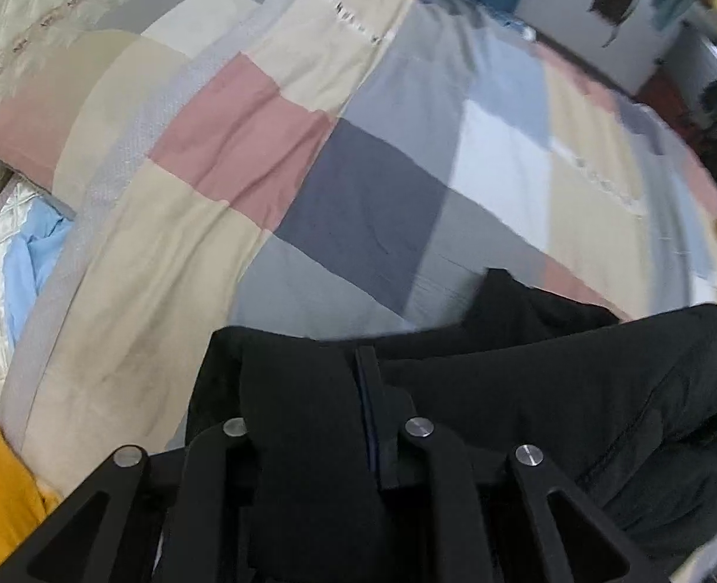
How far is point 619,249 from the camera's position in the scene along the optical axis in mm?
462

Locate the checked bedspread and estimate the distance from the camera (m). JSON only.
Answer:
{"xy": [358, 207], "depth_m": 0.391}

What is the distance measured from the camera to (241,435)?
81 mm

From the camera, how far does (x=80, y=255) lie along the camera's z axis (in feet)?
0.94

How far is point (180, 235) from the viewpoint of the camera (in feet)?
1.06

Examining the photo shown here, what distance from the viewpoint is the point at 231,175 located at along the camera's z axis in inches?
14.10

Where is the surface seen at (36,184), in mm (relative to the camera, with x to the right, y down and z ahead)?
(-387, -123, 293)

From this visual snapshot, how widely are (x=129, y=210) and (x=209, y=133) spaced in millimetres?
122

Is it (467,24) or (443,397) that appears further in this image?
(467,24)

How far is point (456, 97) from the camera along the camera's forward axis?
474 millimetres

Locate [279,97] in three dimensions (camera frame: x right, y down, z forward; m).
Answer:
(-0.096, -0.244, 0.404)

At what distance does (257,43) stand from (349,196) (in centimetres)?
24.0

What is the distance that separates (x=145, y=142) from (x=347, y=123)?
242 mm

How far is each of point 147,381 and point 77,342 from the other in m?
0.09

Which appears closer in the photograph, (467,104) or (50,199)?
(50,199)

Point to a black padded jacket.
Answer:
[593, 390]

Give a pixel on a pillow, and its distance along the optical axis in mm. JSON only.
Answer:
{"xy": [52, 113], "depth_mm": 275}

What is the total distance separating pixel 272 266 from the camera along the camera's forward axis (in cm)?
35.0

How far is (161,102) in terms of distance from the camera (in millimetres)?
316

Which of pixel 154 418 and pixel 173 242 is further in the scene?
pixel 173 242
